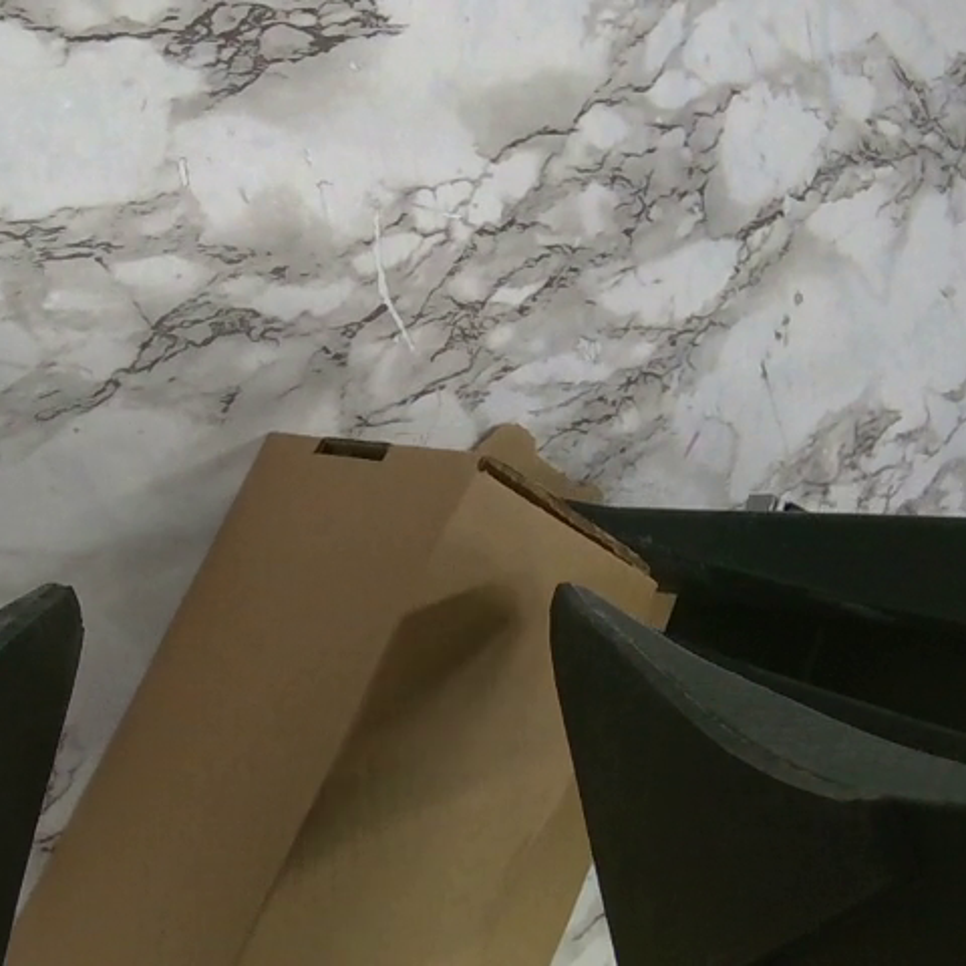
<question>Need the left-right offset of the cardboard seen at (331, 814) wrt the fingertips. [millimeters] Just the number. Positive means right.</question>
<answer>3</answer>
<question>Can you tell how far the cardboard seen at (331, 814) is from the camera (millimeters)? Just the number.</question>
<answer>145</answer>
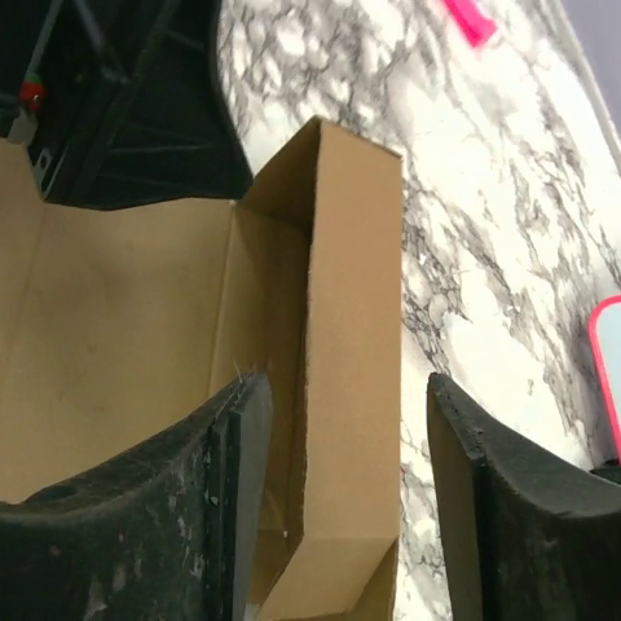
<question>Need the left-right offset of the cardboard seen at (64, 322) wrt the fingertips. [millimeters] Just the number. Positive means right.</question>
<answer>-135</answer>
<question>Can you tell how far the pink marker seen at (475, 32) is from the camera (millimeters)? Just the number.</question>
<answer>486</answer>
